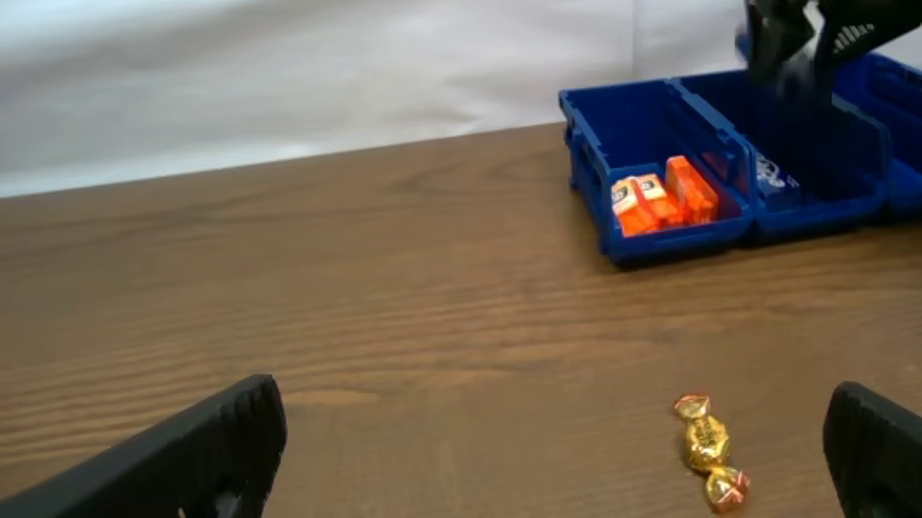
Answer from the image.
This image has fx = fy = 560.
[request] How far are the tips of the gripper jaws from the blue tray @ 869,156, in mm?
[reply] about 381 millimetres
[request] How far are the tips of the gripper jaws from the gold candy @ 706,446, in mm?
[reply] about 199 millimetres
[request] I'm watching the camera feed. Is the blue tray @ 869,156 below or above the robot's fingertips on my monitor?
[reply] above
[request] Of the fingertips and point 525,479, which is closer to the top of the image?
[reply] the fingertips
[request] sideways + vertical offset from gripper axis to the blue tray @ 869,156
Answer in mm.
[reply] 210 millimetres to the right, 69 millimetres down
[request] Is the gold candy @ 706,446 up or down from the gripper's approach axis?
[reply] down
